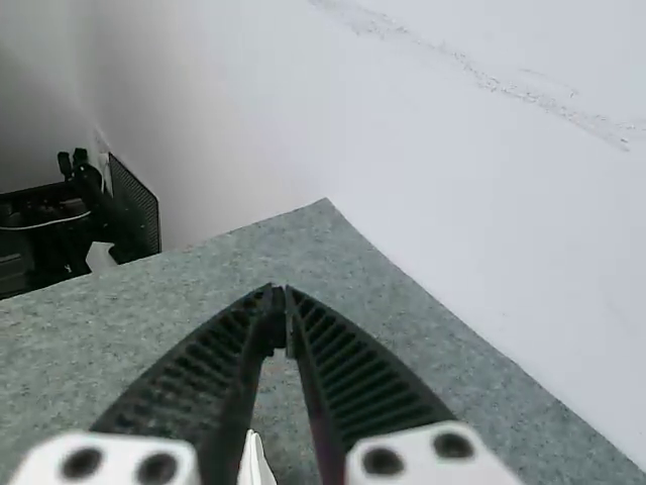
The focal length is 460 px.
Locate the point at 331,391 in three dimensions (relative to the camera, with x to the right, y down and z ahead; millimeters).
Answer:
(3, 31, 93)

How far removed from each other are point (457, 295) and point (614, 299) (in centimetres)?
13.4

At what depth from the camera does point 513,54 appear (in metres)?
0.33

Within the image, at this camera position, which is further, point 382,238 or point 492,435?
point 382,238

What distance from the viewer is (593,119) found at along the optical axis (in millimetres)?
298

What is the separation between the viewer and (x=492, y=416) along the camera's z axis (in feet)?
1.18

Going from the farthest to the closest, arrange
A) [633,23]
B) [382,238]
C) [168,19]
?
1. [168,19]
2. [382,238]
3. [633,23]

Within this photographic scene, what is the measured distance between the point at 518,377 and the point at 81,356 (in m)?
0.36

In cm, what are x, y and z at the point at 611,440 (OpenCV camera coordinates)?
(22.7, 15.7, 35.3)

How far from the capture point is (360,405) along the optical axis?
90mm

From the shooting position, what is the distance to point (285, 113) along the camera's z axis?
22.04 inches

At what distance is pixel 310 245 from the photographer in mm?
497

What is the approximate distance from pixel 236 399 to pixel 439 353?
339 millimetres

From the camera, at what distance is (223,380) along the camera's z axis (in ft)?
0.31

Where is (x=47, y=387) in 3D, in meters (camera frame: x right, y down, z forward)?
(-0.205, 0.115, 0.350)

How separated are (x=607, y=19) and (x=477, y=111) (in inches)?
4.08

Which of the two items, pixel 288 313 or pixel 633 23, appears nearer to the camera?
pixel 288 313

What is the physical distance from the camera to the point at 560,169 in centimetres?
32.3

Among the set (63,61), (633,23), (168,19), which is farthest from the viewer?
(63,61)

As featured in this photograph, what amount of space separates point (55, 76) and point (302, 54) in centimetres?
86.9

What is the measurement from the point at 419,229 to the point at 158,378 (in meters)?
0.38

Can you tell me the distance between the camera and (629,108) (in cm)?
27.9

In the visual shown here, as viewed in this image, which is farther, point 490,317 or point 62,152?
point 62,152
